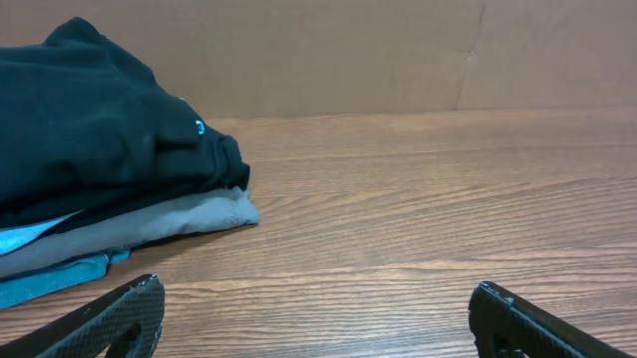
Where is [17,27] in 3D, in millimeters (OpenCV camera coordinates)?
(-443, -224, 471)

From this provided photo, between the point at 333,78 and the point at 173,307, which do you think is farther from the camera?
the point at 333,78

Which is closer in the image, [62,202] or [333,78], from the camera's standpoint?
[62,202]

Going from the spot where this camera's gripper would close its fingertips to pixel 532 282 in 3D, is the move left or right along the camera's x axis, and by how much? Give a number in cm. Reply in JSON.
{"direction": "right", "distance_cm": 20.1}

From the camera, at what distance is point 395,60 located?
575mm

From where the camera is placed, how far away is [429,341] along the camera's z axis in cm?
25.1

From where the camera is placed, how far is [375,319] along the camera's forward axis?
0.267 metres

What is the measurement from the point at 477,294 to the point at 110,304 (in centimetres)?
9.5

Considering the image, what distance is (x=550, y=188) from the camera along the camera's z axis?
0.429 meters

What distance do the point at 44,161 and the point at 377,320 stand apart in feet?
0.883

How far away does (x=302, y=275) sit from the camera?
0.993 feet

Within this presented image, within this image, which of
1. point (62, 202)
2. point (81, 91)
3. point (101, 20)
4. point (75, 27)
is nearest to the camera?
point (62, 202)

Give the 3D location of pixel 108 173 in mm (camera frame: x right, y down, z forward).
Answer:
(-154, -5, 234)

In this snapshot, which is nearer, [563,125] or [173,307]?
[173,307]

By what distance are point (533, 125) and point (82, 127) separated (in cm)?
68.1

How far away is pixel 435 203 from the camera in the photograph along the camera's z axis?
398 mm

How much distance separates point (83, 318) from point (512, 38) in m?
0.711

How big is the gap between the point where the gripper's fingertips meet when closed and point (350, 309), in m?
0.197

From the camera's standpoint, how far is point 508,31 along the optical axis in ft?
1.881

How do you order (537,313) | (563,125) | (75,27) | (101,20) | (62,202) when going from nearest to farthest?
1. (537,313)
2. (62,202)
3. (75,27)
4. (101,20)
5. (563,125)

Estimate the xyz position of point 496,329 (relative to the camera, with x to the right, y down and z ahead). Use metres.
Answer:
(0.045, 0.039, 0.082)

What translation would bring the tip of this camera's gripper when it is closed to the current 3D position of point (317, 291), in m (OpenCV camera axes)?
(-0.001, 0.066, 0.193)

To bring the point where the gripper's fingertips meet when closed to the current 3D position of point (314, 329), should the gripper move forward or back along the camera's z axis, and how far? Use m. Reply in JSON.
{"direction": "forward", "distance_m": 0.163}

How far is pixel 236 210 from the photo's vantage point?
0.344 metres

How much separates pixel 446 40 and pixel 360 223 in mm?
400

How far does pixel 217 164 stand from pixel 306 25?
314 millimetres

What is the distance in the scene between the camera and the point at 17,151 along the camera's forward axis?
210 mm
